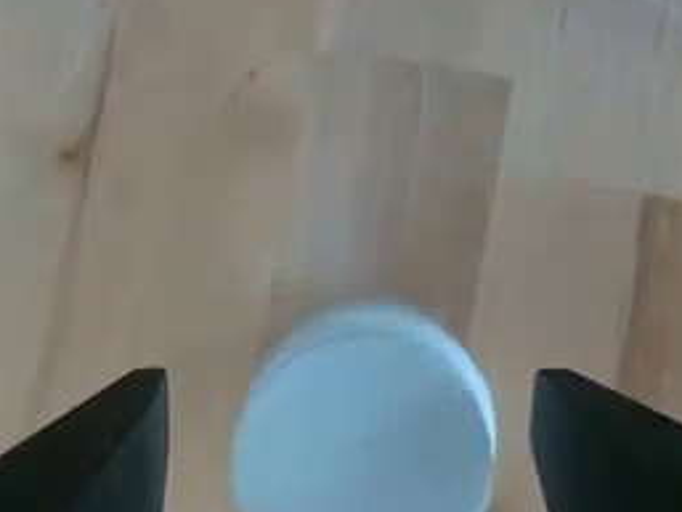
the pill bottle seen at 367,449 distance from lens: 117 mm
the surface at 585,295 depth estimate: 184 mm
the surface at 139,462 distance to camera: 87 mm
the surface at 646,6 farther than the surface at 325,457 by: 67 mm
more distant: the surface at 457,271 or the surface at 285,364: the surface at 457,271
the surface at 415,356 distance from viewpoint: 117 mm
